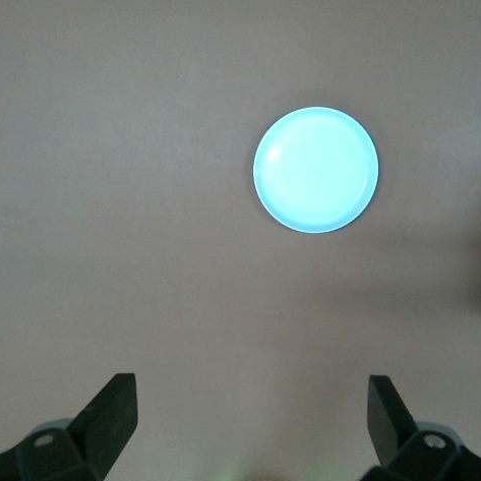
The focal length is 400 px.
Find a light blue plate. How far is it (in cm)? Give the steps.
Location: (315, 167)
Edges: (315, 107), (315, 232)
Span in the image = 232 - 107 = 125 px
Real span ≈ 18.5 cm
Depth = focal length * real span / span in the image = 400 * 18.5 / 125 = 59.2 cm
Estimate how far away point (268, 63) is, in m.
0.584
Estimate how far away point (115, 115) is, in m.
0.609
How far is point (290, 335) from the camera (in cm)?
65.5
